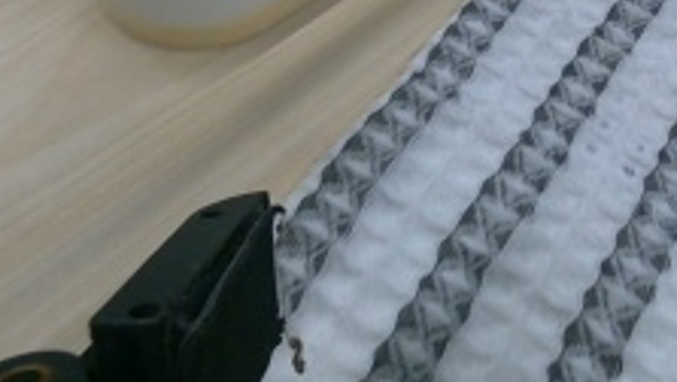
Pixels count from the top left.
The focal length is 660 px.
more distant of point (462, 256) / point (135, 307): point (462, 256)
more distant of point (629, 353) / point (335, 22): point (335, 22)
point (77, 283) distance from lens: 17 cm
